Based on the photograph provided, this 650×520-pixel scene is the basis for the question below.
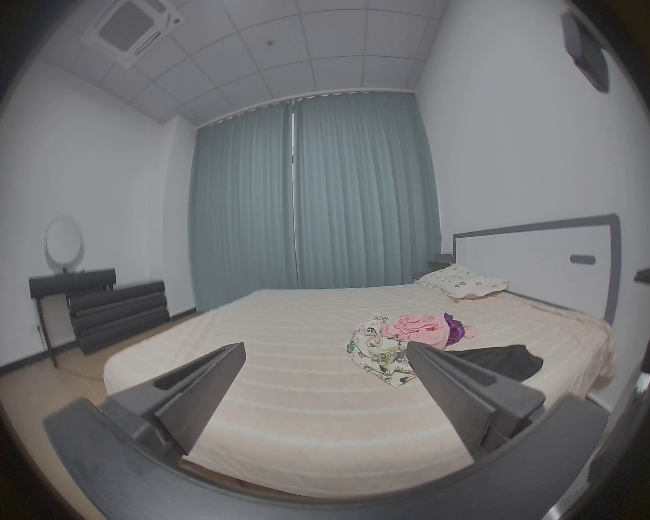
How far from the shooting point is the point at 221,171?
2.058m

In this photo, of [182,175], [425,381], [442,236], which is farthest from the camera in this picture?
[182,175]

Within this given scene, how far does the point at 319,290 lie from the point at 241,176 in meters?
1.763

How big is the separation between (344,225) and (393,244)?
0.598m

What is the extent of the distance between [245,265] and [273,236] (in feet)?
1.747

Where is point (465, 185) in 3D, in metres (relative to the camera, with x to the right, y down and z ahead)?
(1.270, -0.671, 1.230)

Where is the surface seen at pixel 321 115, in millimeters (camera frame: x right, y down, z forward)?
(-26, -1841, 1859)

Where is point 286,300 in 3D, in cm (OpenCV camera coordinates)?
(-28.1, 30.6, 130.5)

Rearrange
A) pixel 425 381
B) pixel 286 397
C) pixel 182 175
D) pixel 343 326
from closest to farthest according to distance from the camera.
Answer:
pixel 425 381 < pixel 286 397 < pixel 343 326 < pixel 182 175

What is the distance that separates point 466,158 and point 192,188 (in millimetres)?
3370

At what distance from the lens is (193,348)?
0.556 metres

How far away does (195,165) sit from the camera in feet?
6.921

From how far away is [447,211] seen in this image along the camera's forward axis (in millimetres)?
1590

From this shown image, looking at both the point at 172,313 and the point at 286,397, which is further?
the point at 172,313

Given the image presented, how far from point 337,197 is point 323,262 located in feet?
2.479

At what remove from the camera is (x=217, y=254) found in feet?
6.964

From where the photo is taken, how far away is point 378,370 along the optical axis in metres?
0.428

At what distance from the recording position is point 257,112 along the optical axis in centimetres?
195.6

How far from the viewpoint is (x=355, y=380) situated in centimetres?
42.6

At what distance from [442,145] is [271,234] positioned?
2195mm

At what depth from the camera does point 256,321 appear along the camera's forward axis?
882mm

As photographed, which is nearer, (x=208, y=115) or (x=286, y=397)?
(x=286, y=397)

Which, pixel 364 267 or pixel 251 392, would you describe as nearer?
pixel 251 392
